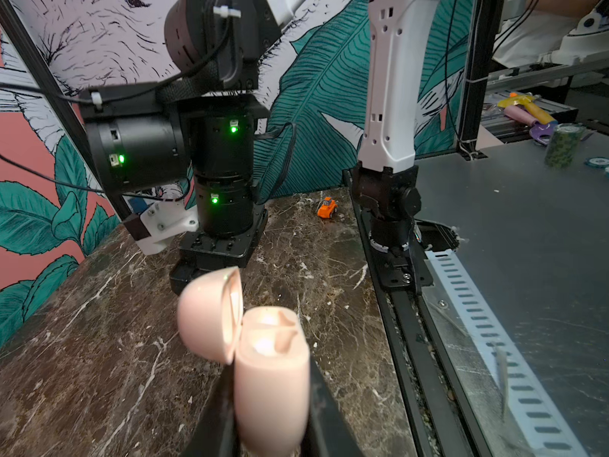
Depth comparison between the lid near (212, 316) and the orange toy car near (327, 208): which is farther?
orange toy car
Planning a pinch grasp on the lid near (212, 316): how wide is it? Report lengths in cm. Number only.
2.0
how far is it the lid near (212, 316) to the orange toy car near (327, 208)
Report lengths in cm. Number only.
51.1
